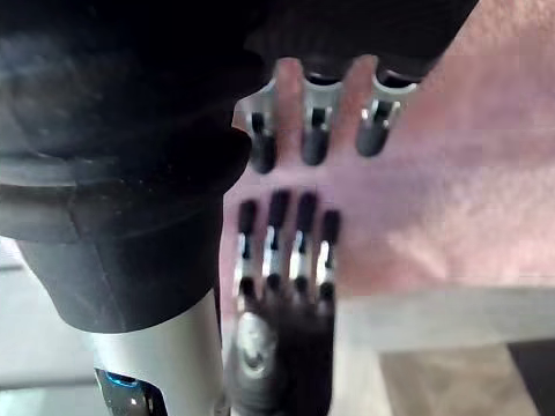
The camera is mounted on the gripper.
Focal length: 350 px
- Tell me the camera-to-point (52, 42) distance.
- 3.9 centimetres
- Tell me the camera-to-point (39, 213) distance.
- 5.6 centimetres
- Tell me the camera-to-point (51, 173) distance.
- 5.5 centimetres
